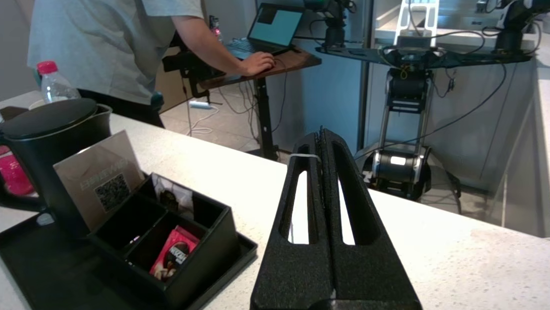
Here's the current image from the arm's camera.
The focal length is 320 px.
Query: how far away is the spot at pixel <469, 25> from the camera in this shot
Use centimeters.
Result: Roughly 137.3 cm.
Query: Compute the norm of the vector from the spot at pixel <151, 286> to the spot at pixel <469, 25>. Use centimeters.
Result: Roughly 158.9 cm.
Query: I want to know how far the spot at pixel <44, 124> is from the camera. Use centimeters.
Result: Roughly 45.3 cm.
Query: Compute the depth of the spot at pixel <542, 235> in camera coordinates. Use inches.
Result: Roughly 18.9 in.
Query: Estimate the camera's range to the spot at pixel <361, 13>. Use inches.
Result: Roughly 55.1 in.
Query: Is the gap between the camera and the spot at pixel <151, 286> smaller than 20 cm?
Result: Nope.
